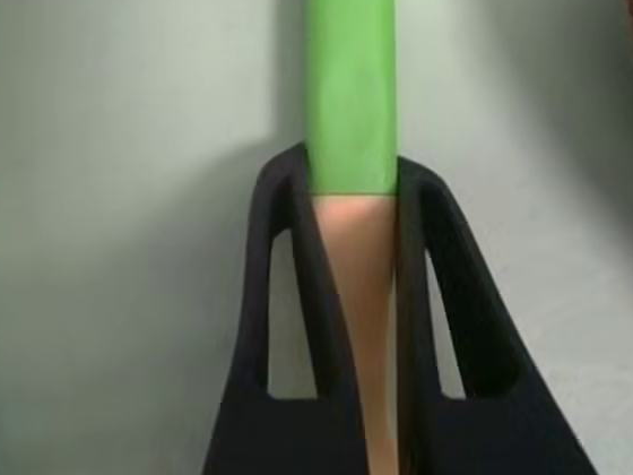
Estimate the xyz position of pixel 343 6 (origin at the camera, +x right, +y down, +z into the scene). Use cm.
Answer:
(0.4, -3.6, 11.2)

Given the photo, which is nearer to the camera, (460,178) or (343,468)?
(343,468)

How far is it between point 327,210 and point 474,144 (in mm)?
32

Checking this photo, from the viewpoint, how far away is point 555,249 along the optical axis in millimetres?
130

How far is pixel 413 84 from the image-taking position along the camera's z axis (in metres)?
0.128

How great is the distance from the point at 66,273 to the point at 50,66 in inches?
1.44

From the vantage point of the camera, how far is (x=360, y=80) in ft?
0.370

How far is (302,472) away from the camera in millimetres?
75

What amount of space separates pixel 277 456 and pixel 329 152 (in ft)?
0.170

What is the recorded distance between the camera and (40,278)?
0.127 m

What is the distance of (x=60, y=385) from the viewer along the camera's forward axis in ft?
0.421

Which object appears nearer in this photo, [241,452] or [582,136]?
[241,452]

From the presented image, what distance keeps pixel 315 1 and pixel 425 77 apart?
0.026 meters

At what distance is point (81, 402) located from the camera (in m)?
0.129

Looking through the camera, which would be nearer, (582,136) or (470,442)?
(470,442)

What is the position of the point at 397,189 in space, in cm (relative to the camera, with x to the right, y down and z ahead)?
(1.2, -0.8, 11.5)

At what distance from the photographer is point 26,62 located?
4.95 inches

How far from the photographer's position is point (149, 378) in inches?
5.07

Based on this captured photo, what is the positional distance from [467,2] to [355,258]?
51 millimetres

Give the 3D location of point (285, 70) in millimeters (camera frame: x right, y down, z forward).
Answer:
(-6, -29, 127)

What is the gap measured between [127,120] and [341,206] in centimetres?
4.3
